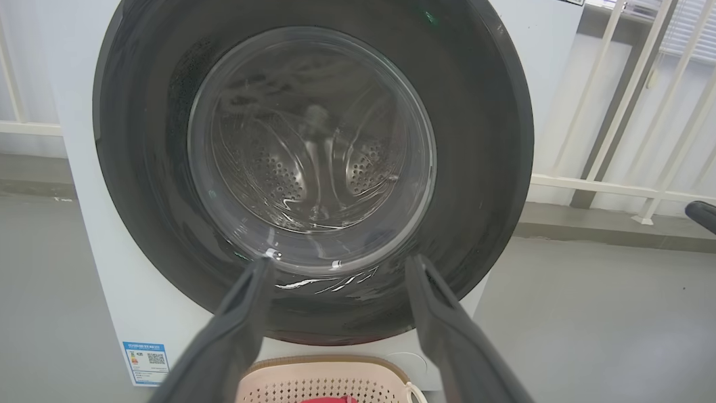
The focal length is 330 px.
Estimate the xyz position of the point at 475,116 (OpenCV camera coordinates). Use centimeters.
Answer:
(12.7, -9.1, 36.0)

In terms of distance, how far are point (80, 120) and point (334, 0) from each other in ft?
1.065

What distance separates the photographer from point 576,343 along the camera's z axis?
0.853 metres

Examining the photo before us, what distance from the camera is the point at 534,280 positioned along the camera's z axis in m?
1.124

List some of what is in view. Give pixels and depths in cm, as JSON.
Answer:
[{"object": "door", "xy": [318, 140], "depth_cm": 45.7}, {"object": "white railing", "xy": [629, 106], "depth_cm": 146.9}]

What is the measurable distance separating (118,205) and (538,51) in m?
0.547

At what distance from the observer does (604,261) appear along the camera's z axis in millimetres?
1312

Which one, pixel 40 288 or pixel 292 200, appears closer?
pixel 292 200

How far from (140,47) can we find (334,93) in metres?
0.212

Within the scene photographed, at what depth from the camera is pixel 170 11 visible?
309mm

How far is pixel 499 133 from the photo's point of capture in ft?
1.163

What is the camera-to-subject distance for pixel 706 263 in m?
1.373

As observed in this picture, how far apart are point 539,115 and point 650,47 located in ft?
4.847

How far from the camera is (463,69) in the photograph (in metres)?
0.337

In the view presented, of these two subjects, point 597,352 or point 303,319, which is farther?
point 597,352

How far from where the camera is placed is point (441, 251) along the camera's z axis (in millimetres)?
437

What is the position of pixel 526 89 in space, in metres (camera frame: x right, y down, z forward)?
(0.165, -0.110, 0.326)

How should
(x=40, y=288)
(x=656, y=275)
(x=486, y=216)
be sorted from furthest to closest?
1. (x=656, y=275)
2. (x=40, y=288)
3. (x=486, y=216)
